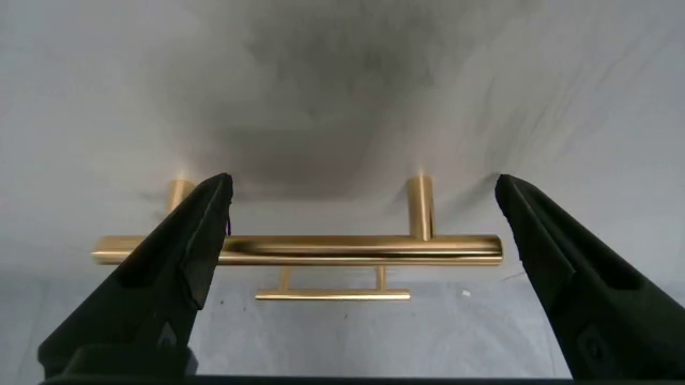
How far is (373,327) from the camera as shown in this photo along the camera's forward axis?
53.3cm

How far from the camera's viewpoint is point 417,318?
53.8cm

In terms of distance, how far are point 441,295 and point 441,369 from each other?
10.5 centimetres

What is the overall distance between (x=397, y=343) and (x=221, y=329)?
26.7cm

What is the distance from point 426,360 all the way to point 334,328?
0.14 metres

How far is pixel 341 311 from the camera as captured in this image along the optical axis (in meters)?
0.54

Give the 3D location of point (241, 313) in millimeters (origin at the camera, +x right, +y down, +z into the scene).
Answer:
(-152, 188, 539)

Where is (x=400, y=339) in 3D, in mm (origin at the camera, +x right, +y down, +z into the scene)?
(91, 223, 528)

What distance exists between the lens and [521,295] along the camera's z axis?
555mm

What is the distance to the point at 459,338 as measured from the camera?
52.9 cm

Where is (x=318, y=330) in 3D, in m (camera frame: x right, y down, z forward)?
(-0.034, 0.211, 0.531)

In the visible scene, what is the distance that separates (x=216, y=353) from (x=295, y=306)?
13.2cm

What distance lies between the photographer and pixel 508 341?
1.732 ft

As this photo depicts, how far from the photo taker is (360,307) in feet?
1.77

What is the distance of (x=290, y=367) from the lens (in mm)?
512

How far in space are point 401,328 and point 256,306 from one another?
0.739 ft

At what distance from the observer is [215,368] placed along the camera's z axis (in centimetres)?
50.6

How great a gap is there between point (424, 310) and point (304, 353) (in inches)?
7.57
